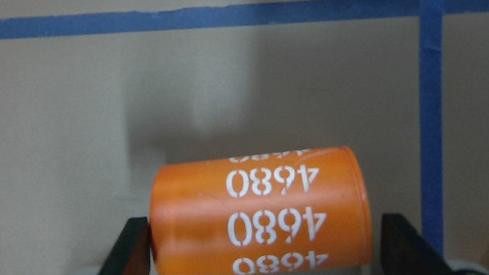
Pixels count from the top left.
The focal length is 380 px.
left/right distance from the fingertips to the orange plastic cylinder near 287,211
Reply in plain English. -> Estimate: 0.007 metres to the right.
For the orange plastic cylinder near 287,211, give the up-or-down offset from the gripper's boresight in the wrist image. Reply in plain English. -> 0.017 metres up in the wrist view.
